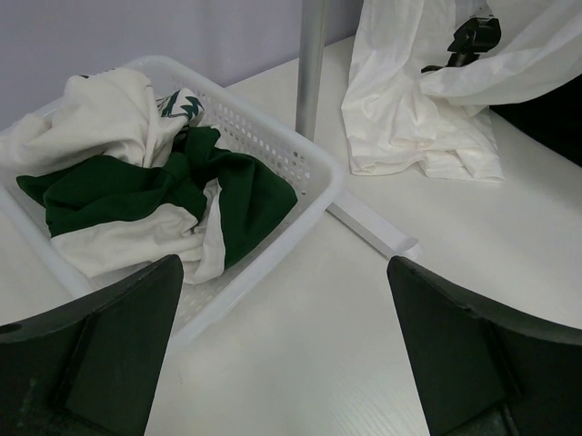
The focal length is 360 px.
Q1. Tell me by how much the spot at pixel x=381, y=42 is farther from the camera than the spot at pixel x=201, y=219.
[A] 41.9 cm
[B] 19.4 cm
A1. B

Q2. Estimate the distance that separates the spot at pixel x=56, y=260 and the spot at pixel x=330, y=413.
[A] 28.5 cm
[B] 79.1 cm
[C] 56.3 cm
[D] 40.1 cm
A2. A

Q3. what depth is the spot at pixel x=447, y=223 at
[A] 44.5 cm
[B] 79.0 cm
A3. A

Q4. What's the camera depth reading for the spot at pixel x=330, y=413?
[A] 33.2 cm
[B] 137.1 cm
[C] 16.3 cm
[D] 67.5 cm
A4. A

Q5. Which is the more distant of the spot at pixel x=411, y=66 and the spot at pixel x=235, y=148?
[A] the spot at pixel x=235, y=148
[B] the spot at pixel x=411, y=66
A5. B

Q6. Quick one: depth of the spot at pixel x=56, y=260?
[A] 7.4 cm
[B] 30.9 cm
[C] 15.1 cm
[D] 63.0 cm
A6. B

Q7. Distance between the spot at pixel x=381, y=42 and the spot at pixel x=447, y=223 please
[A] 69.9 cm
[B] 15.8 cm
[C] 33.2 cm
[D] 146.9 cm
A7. C

